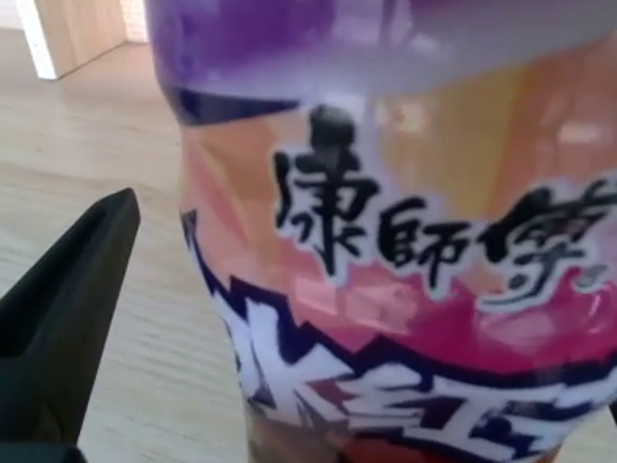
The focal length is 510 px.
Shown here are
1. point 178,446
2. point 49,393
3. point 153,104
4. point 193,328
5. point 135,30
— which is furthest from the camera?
point 135,30

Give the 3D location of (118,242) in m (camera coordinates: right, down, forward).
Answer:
(-0.040, 0.002, 0.108)

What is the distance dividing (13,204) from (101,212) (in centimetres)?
20.4

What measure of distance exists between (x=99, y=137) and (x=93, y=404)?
0.208 metres

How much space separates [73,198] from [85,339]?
21.2cm

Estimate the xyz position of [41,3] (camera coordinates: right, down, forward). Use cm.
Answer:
(-20.4, -17.4, 38.8)

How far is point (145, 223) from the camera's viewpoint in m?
0.262

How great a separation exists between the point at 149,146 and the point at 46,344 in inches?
10.27

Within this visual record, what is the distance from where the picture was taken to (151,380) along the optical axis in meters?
0.187

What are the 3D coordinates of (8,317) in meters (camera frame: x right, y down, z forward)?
(-0.048, 0.014, 0.082)

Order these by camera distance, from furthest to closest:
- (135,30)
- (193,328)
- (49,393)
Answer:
(135,30), (193,328), (49,393)

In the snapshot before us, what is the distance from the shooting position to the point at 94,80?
410 millimetres

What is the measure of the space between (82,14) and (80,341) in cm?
42.1

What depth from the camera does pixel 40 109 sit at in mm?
370

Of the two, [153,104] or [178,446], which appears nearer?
[178,446]

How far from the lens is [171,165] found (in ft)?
1.002

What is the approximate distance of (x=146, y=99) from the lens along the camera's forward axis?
14.90 inches

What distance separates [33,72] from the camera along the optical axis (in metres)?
0.425

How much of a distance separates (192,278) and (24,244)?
0.090 m

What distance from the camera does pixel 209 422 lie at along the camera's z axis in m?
0.174

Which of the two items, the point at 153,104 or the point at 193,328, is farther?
the point at 153,104

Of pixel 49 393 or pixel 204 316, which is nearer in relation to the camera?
pixel 49 393

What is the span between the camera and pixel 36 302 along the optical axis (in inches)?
3.40
